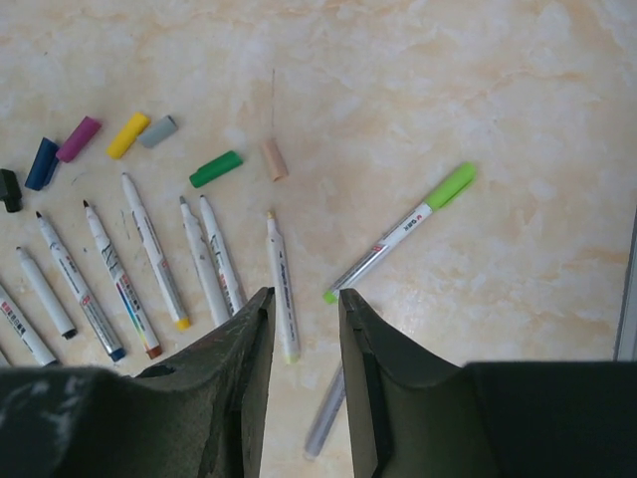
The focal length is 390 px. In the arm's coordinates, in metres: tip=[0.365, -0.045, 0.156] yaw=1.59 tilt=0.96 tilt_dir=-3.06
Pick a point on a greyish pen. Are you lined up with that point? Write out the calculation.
Greyish pen: at (328, 413)
Where the gripper would land if lowered vertically: (327, 286)
Gap right in the picture: about 0.002 m
Gap up in the picture: about -0.092 m
Picture right, in the arm's axes = (cos(yaw), sin(yaw)) = (cos(1.59), sin(1.59)) = (-0.019, 1.000)
Picture up, in the arm's axes = (-sin(yaw), cos(yaw)) = (-1.000, -0.019)
Move = gap right * picture right + gap up * picture up = 0.002 * (-0.019, 1.000) + (-0.092) * (-1.000, -0.019) = (0.092, 0.004) m
Goal = tip + move = (0.365, -0.045) + (0.092, 0.004) = (0.457, -0.041) m
Length of the move = sqrt(0.092^2 + 0.004^2) = 0.092 m
Lined up (within 0.02 m)? 0.092 >= 0.02, so no
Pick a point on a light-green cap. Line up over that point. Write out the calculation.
Light-green cap: at (449, 185)
Where the gripper would land if lowered vertically: (327, 286)
Gap right in the picture: about 0.087 m
Gap up in the picture: about 0.071 m
Picture right, in the arm's axes = (cos(yaw), sin(yaw)) = (cos(1.59), sin(1.59)) = (-0.019, 1.000)
Picture up, in the arm's axes = (-sin(yaw), cos(yaw)) = (-1.000, -0.019)
Move = gap right * picture right + gap up * picture up = 0.087 * (-0.019, 1.000) + 0.071 * (-1.000, -0.019) = (-0.073, 0.086) m
Goal = tip + move = (0.365, -0.045) + (-0.073, 0.086) = (0.292, 0.041) m
Length of the move = sqrt((-0.073)^2 + 0.086^2) = 0.113 m
Lined up already (within 0.02 m)? 0.113 >= 0.02, so no
